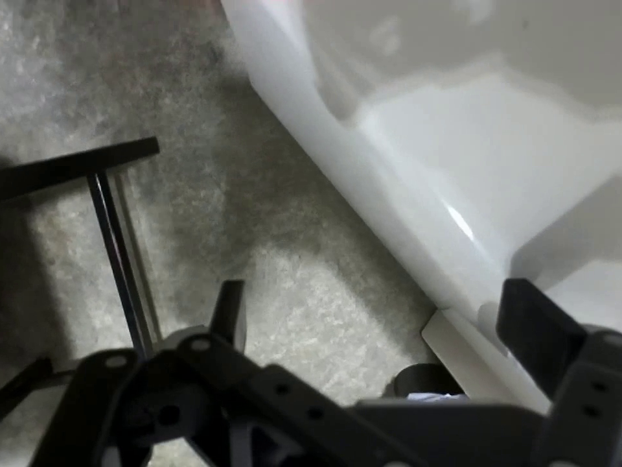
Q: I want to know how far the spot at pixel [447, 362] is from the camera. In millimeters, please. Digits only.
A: 931
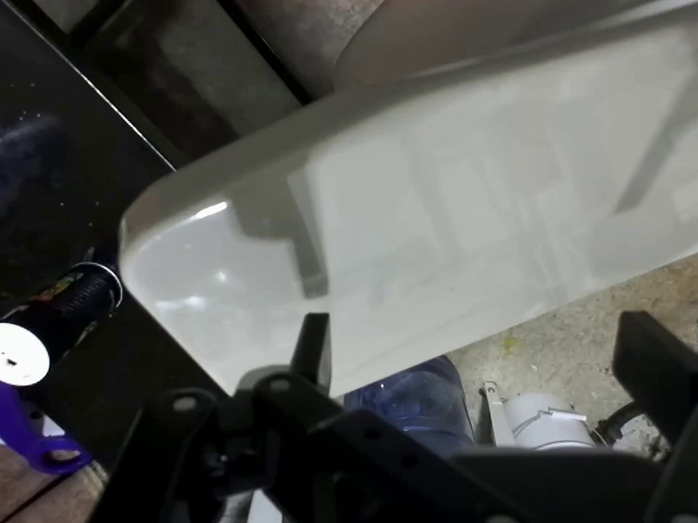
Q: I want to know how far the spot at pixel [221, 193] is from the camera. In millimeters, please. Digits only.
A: 125
